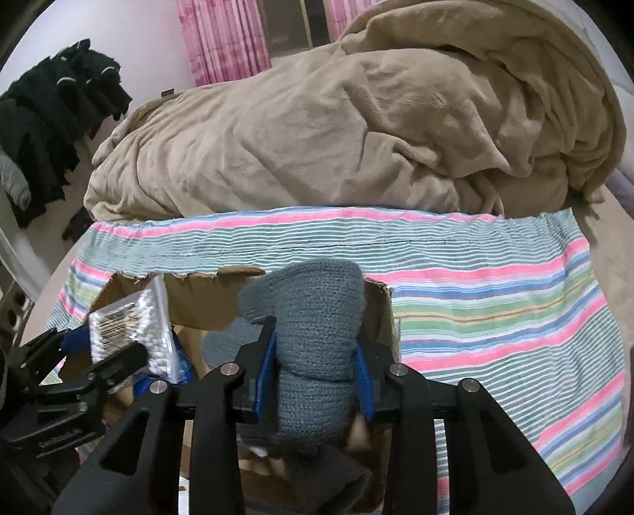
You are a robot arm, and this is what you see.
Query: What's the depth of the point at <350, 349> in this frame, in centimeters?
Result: 9.3
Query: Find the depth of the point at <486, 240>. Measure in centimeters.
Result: 21.2
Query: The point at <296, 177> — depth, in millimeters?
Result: 274
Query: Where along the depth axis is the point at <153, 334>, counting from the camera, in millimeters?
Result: 145
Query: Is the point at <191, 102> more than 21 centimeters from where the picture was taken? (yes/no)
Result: yes
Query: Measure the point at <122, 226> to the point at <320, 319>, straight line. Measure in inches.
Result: 16.3
